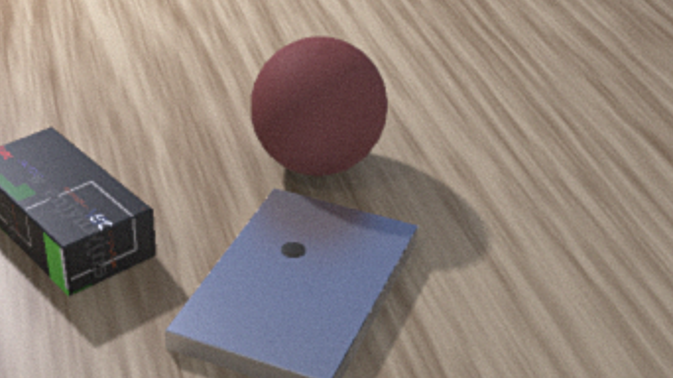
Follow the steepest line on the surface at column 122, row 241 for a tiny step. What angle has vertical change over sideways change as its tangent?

90°

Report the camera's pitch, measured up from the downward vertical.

55°

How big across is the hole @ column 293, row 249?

1.0 cm

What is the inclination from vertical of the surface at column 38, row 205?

89°

